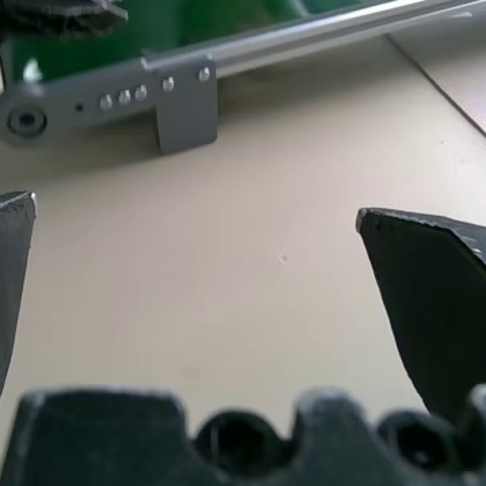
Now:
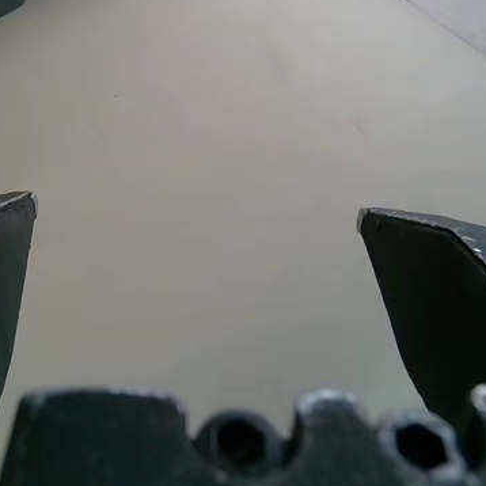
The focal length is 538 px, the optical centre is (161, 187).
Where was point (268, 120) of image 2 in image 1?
hidden
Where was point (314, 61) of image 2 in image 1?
hidden
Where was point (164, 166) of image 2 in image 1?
[319, 341]
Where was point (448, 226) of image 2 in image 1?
on the gripper
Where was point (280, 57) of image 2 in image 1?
hidden
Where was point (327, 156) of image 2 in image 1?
hidden
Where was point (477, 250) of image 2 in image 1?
on the gripper
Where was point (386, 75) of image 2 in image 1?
out of view
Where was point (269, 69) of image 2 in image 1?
hidden
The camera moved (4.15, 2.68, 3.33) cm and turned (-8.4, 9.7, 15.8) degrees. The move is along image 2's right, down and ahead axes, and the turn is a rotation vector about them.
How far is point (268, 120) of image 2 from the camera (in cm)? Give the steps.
Same point in image 1: hidden, so can't triangulate
Depth by eye ~ 24.5 cm
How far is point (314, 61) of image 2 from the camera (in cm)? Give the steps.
Same point in image 1: hidden, so can't triangulate
Depth by eye ~ 26.4 cm
